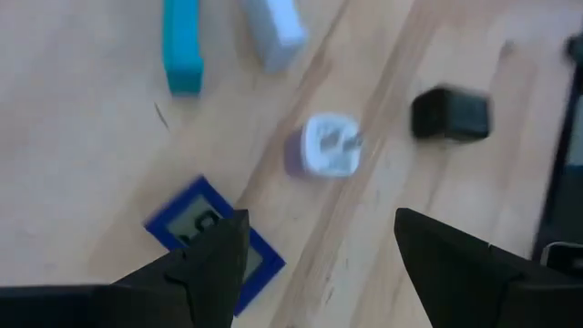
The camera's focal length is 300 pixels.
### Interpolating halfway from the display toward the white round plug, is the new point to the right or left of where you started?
right

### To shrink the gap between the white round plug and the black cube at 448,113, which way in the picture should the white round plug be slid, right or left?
right

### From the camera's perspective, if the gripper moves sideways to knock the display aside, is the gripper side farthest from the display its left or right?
right

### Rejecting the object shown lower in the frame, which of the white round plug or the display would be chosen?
the white round plug

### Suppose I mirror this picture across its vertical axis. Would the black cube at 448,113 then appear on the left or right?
left

